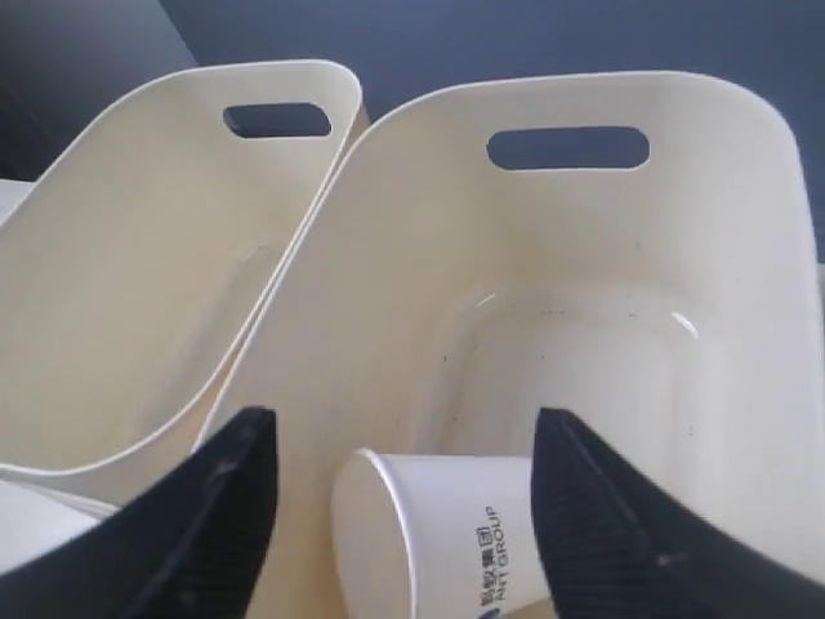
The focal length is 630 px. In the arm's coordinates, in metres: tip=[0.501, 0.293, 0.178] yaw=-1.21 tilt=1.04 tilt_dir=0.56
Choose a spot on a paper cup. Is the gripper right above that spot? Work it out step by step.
Paper cup: at (462, 564)
Spot straight below the gripper: (518, 593)
Gap right in the image ≈ -0.015 m
Gap up in the image ≈ 0.006 m
Image right, in the arm's axes = (cos(yaw), sin(yaw)) = (cos(-1.21), sin(-1.21)) = (0.353, -0.936)
Image up, in the arm's axes = (-sin(yaw), cos(yaw)) = (0.936, 0.353)
Move = gap right × image right + gap up × image up = -0.015 × (0.353, -0.936) + 0.006 × (0.936, 0.353) = (0.000, 0.016) m
Goal = tip + move = (0.501, 0.293) + (0.000, 0.016) = (0.501, 0.309) m
Length of the move = √(0.000² + 0.016²) = 0.016 m
Lined up (within 0.02 m)? 0.016 < 0.02, so yes
